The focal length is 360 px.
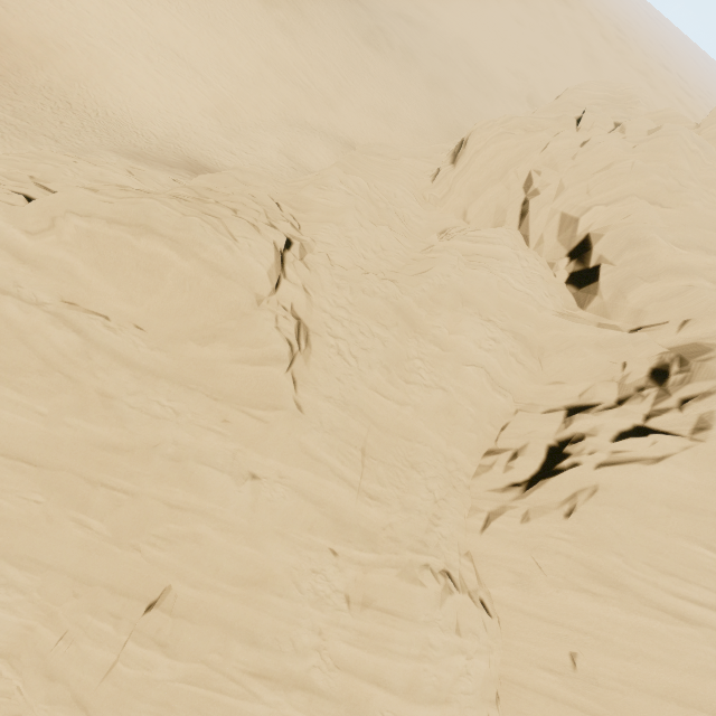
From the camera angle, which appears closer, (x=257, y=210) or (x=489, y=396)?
(x=257, y=210)

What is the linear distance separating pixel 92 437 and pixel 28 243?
6917 millimetres

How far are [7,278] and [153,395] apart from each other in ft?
20.0

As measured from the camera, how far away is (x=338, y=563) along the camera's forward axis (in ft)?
38.0

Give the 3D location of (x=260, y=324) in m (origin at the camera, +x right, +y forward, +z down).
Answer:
(-2.99, 10.94, -1.01)

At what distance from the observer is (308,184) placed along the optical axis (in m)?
18.1

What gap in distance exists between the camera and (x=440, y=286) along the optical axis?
15883 mm

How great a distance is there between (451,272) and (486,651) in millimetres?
14198

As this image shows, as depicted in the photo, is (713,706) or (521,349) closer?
(713,706)

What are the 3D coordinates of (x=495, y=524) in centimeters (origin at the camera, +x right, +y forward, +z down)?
(513, 1340, 622)

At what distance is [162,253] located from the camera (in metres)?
10.6

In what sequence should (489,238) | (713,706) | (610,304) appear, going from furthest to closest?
(489,238)
(610,304)
(713,706)

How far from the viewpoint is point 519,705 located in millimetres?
12602

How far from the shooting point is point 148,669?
10.5 m

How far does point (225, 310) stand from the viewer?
36.8ft

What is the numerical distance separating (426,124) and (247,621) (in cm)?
5578

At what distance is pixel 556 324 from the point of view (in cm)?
1650

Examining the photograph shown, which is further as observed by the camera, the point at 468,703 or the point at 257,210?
the point at 257,210

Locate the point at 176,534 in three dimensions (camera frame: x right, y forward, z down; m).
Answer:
(-5.49, 10.81, 5.32)

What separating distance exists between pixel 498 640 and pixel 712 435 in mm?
9977

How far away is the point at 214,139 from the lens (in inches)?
1203

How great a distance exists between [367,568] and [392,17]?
8115cm

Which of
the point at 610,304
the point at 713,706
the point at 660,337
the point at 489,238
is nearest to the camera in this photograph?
the point at 713,706
